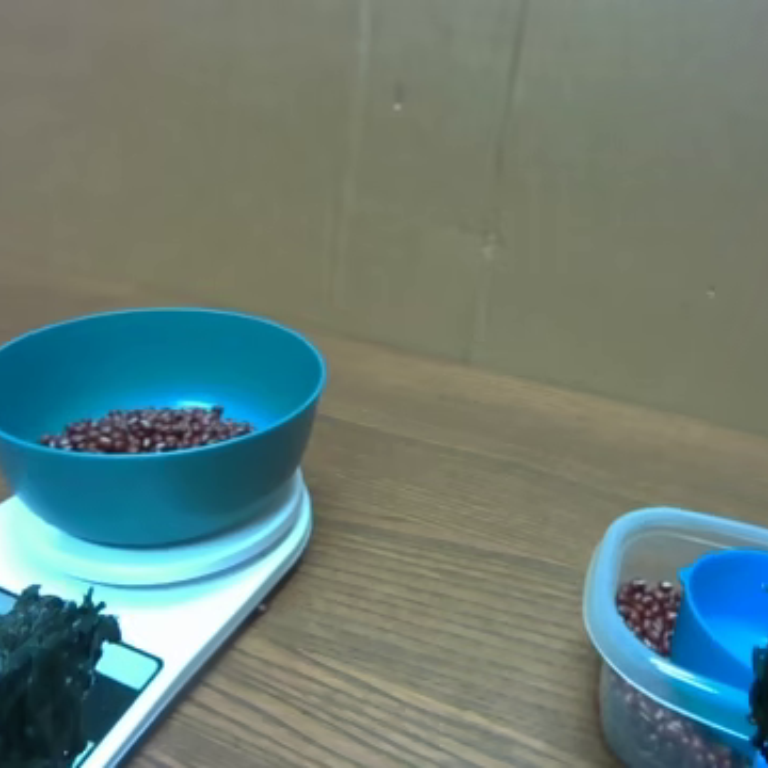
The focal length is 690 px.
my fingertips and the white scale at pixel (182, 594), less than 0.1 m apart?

no

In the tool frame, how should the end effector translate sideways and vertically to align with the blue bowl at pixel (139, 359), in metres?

left by 0.179 and down by 0.089

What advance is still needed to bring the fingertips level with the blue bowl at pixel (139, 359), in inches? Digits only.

12.1

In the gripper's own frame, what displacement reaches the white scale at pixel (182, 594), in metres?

left by 0.117, down by 0.148 and forward by 0.174

